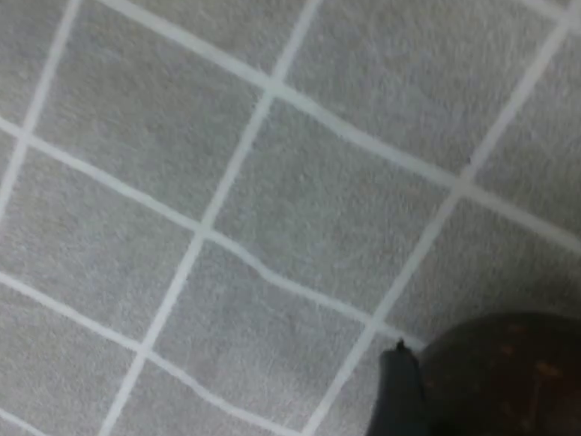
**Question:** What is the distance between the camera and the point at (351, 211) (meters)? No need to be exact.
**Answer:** 0.16 m

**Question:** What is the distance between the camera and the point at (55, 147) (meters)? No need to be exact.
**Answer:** 0.17 m

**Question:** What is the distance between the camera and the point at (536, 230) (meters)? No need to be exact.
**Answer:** 0.15 m

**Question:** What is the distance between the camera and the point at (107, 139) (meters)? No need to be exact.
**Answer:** 0.16 m

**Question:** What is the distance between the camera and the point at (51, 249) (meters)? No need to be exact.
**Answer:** 0.17 m

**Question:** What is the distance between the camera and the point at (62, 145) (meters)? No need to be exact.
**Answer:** 0.16 m

